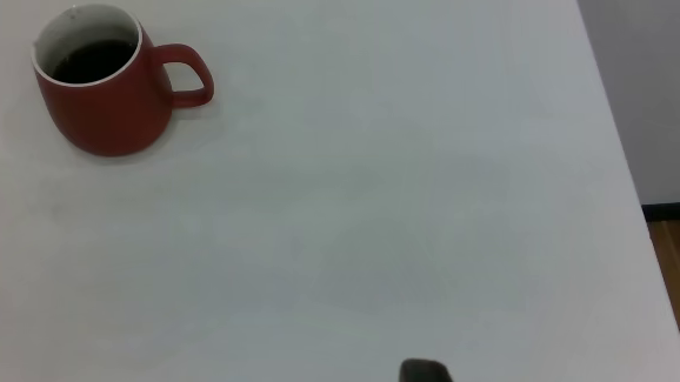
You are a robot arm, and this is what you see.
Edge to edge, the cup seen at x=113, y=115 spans 9.3 centimeters.
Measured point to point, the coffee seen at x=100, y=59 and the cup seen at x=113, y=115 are 7.0 centimeters apart.
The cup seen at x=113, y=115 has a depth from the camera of 52.5 centimeters.
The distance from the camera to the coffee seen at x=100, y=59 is 56.8 centimeters.
